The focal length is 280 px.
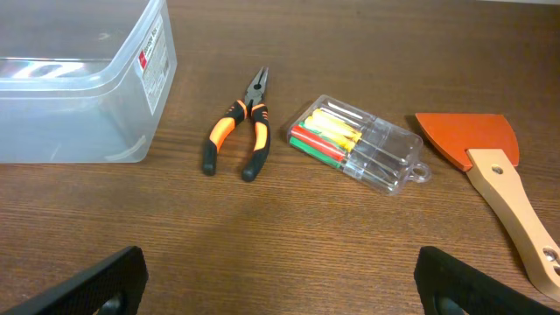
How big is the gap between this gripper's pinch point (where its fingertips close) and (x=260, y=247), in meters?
0.129

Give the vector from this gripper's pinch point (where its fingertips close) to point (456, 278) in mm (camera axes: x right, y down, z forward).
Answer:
(47, -3, -22)

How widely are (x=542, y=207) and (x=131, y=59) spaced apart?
0.366m

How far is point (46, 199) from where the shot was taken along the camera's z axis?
0.236 m

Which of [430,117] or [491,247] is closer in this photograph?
[491,247]

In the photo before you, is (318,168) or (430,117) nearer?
(318,168)

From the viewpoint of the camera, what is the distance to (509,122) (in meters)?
0.319

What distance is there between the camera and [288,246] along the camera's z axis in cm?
22.0

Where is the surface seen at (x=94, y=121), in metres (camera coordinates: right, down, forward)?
(-0.137, -0.026, 0.211)

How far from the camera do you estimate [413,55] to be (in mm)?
399

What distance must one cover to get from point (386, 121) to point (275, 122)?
116mm

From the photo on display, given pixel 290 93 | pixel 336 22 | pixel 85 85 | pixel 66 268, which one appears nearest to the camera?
pixel 85 85

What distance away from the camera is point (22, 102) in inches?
7.47

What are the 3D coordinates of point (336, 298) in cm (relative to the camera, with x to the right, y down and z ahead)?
(4.1, 10.0, 19.8)

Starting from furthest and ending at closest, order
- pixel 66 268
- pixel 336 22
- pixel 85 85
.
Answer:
1. pixel 336 22
2. pixel 66 268
3. pixel 85 85

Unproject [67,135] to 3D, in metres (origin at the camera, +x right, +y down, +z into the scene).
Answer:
(-0.166, -0.017, 0.223)

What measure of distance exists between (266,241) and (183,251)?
6.3cm

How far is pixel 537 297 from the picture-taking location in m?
0.203

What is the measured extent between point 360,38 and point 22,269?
1.499ft

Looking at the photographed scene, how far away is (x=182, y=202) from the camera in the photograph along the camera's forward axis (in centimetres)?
24.0

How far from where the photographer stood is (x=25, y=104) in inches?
7.54

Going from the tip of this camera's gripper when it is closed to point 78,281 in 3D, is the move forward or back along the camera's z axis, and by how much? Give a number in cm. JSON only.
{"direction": "back", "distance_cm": 2.7}

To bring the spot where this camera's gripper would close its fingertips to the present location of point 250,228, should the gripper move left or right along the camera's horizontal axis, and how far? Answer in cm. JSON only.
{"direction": "left", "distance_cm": 2.1}

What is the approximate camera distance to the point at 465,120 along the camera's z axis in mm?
299

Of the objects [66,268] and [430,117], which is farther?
[430,117]

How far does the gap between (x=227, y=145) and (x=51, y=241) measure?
0.521 ft

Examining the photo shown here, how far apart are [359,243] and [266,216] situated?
0.077 m
